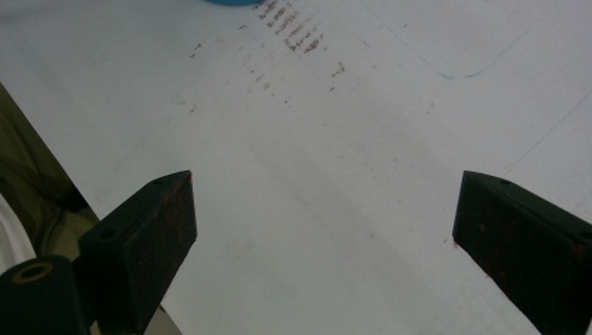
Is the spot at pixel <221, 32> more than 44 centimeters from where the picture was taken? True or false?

False.

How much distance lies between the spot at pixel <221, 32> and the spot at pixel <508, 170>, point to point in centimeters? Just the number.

24.2

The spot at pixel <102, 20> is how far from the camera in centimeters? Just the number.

25.3

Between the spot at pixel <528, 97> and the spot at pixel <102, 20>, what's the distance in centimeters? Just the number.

34.4

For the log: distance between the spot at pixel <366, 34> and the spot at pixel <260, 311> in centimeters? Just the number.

22.3

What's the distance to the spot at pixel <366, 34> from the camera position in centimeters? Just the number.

23.8

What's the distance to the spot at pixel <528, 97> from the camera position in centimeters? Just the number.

22.4

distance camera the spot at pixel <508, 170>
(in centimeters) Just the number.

21.6

